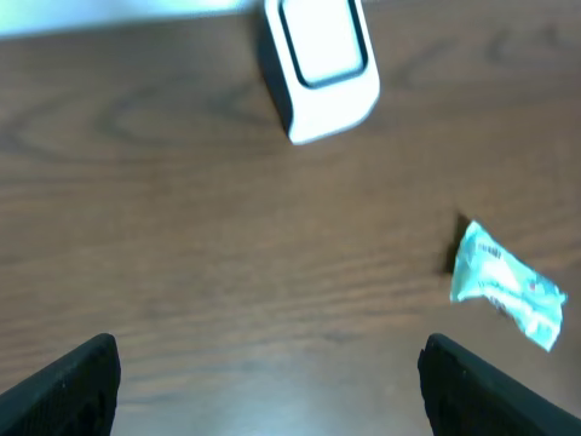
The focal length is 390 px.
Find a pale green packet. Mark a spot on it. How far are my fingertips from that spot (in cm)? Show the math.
Where the fingertips would meet: pixel (262, 357), depth ≈ 9.5 cm
Pale green packet: pixel (490, 276), depth ≈ 36.1 cm
Forward = object depth - fingertip depth = 36.1 - 9.5 = 26.6 cm
Right of the fingertips ≈ 20.8 cm
Down from the fingertips ≈ 2.0 cm
Distance = √(forward² + right² + down²) = √(26.6² + 20.8² + 2.0²) = 33.8 cm
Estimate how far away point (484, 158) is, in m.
0.431
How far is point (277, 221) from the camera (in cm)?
37.5
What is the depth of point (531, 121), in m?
0.451
